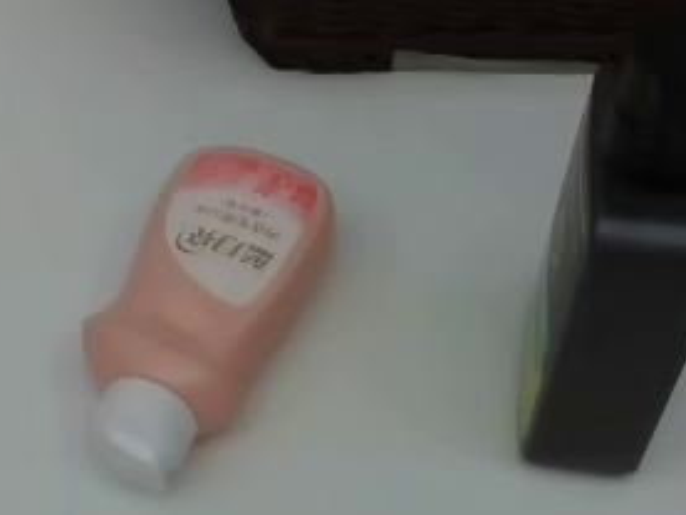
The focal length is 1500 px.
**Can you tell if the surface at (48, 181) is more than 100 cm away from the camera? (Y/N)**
N

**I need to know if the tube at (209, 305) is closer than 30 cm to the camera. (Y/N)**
N

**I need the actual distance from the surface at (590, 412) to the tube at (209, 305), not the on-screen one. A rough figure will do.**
~11 cm

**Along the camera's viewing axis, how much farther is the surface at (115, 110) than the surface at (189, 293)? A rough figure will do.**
~9 cm

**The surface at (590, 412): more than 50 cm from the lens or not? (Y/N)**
N

